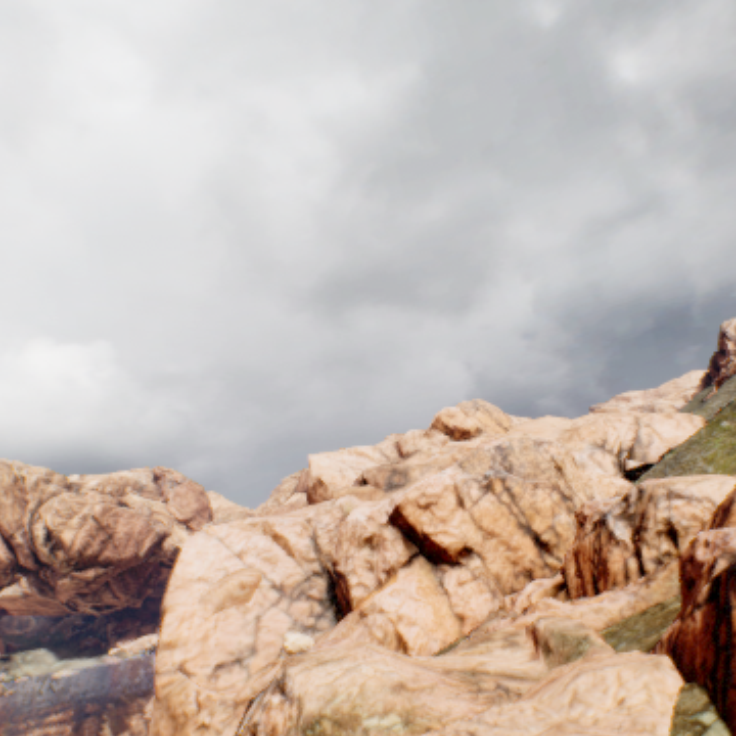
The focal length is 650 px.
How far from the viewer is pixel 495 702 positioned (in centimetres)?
2616

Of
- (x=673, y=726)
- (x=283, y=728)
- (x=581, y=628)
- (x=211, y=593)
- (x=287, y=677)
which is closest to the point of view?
(x=673, y=726)

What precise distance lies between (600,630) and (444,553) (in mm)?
28328

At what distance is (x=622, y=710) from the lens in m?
18.2

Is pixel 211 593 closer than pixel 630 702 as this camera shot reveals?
No

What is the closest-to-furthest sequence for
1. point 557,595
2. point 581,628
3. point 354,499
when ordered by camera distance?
1. point 581,628
2. point 557,595
3. point 354,499

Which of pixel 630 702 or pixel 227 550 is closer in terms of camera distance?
pixel 630 702

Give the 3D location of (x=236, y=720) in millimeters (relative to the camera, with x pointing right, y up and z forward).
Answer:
(-11379, -31717, 58642)

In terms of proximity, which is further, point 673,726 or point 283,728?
point 283,728

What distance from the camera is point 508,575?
205 feet

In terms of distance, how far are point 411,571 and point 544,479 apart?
55.3 ft

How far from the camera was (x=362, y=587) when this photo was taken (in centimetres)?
6487

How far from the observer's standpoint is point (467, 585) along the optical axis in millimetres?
60793

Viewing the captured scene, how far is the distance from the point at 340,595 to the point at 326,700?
43.3 meters

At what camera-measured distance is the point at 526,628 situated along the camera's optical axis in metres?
35.6

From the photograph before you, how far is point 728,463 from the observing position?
2445 inches

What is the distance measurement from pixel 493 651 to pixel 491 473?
33.1 metres

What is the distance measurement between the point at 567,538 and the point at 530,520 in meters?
4.25

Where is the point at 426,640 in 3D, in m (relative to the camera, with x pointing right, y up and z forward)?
(5.36, -24.28, 56.18)

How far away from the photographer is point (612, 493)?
7205 cm

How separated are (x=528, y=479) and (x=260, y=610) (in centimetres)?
3167

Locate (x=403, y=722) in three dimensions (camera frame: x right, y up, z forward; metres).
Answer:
(1.47, -13.75, 24.51)

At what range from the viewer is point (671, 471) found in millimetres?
68315
